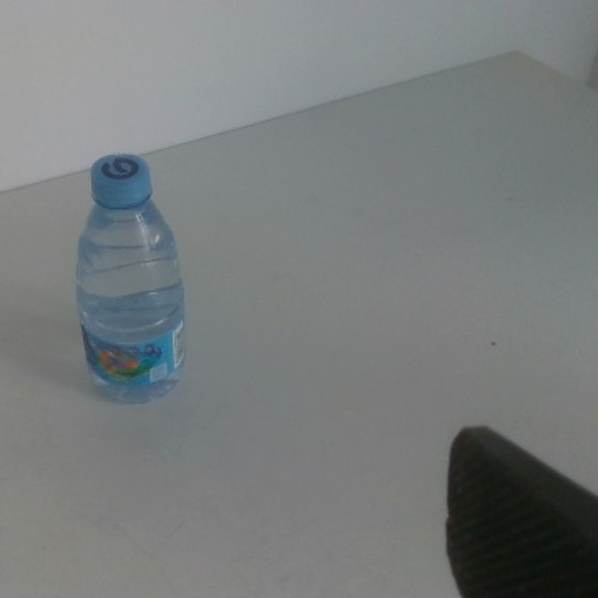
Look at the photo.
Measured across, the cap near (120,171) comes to 3 centimetres.
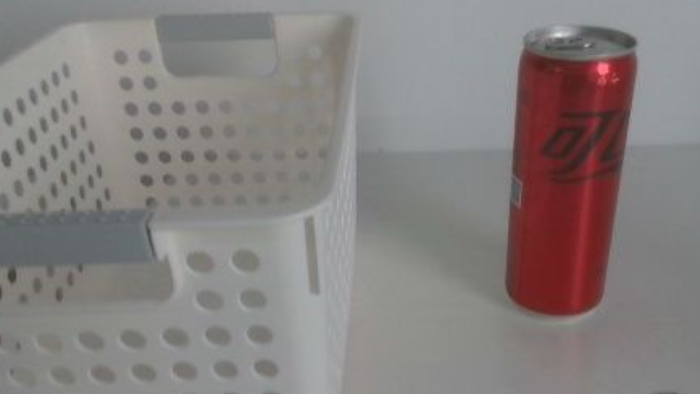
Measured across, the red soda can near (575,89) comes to 5 centimetres.
